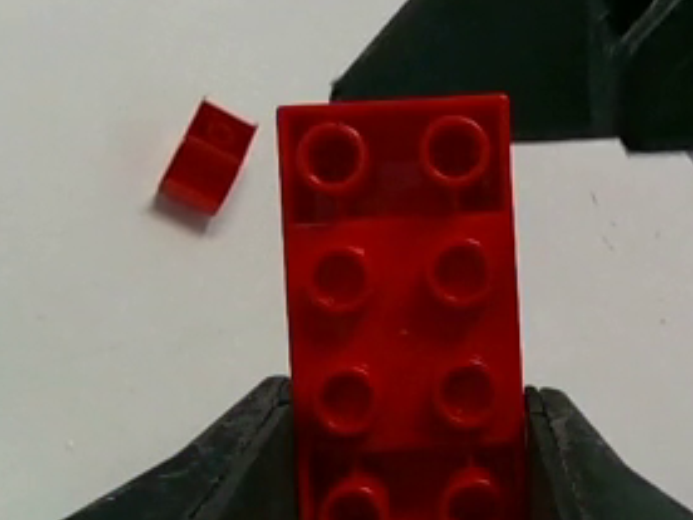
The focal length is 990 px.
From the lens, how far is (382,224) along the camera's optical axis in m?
0.133

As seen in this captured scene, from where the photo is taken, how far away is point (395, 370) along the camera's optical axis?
13.2 cm

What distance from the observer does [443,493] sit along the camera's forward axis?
0.129 metres

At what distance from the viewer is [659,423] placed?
1.945 feet

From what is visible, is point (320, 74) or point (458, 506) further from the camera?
point (320, 74)

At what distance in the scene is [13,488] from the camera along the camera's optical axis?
15.50 inches

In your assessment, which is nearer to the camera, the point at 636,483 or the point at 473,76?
the point at 636,483

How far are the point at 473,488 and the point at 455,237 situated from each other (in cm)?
3.3

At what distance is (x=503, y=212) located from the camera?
0.131 m

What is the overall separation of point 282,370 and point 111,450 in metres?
0.097

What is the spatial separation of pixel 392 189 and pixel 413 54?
2.88 inches

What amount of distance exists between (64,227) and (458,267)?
1.251ft

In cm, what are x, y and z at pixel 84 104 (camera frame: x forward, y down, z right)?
(53.8, -8.1, -13.6)

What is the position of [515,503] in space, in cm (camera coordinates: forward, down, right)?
(13.0, 3.3, 2.3)

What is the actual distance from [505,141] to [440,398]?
35 millimetres

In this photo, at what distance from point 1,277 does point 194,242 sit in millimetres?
99

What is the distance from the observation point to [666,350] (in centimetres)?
64.0

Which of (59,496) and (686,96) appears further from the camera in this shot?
(59,496)

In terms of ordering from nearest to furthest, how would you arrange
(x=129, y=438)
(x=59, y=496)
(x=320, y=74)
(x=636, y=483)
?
(x=636, y=483) → (x=59, y=496) → (x=129, y=438) → (x=320, y=74)

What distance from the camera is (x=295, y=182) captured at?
134mm

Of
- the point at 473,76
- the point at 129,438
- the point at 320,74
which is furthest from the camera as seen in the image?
the point at 320,74

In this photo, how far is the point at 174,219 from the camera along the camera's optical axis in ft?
1.695

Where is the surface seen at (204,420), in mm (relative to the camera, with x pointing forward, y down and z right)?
(451, 73, -63)
